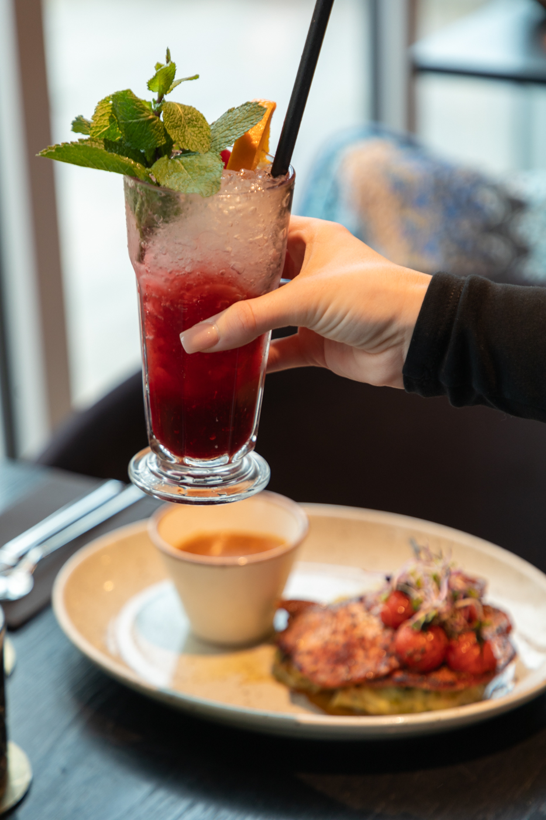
gripper aperture needed for the white dipping cup near (230, 578)?

8 cm

How long is the tall glass near (193, 292) at its longest point?

15 cm

Tell me the distance from the viewpoint to the orange slice garnish near (253, 142).

60 cm

